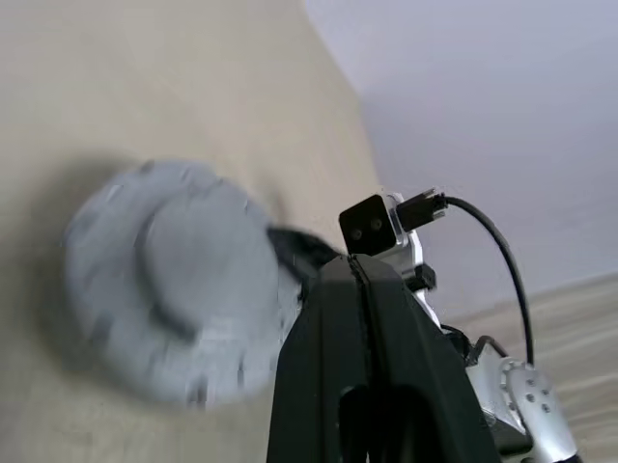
sensor-to-spot at pixel (x=502, y=384) distance:
24 centimetres
z offset the spot at pixel (x=190, y=446) from the spot at pixel (x=122, y=338):
3 centimetres
the spot at pixel (x=222, y=141) camera depth:
24 centimetres
